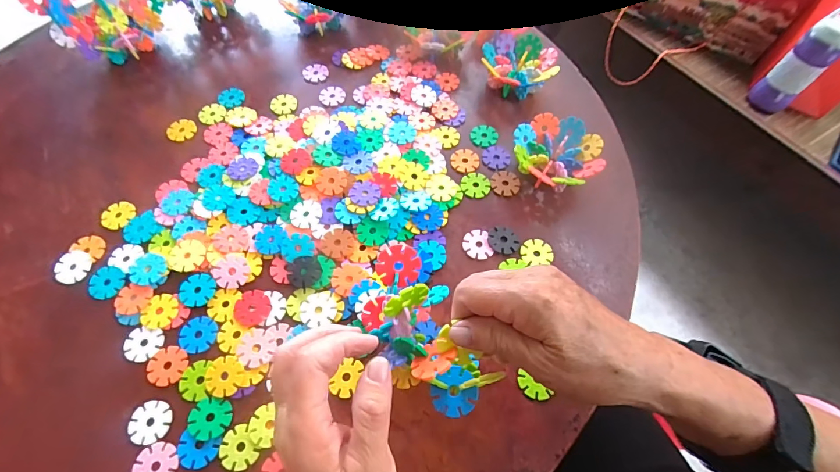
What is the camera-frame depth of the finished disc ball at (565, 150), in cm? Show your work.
Opposite edges: (513, 149), (603, 149)
Actual span parallel to the image plane ≈ 9.5 cm
Span in the image = 603 - 513 = 90 px
Focal length ≈ 390 px
Depth = focal length · actual span / span in the image = 390 · 9.5 / 90 = 41.2 cm
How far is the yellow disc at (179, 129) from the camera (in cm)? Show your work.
Opposite edges: (165, 130), (197, 130)
Actual span parallel to the image plane ≈ 3.7 cm
Span in the image = 197 - 165 = 32 px
Depth = focal length · actual span / span in the image = 390 · 3.7 / 32 = 45.1 cm
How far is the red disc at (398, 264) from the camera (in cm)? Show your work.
Opposite edges: (374, 264), (422, 264)
Actual span parallel to the image plane ≈ 3.4 cm
Span in the image = 422 - 374 = 48 px
Depth = focal length · actual span / span in the image = 390 · 3.4 / 48 = 27.6 cm
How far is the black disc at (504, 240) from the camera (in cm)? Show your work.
Opposite edges: (488, 240), (520, 240)
Actual span parallel to the image plane ≈ 3.2 cm
Span in the image = 520 - 488 = 32 px
Depth = focal length · actual span / span in the image = 390 · 3.2 / 32 = 39.0 cm
